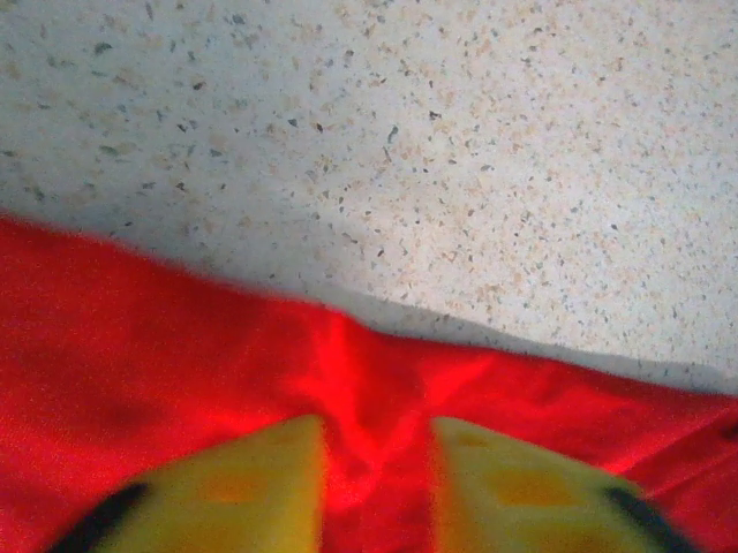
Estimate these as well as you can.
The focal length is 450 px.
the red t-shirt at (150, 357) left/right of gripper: left
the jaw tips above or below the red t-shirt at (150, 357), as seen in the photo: below
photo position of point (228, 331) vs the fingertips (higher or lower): higher
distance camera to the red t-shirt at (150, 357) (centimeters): 12.0
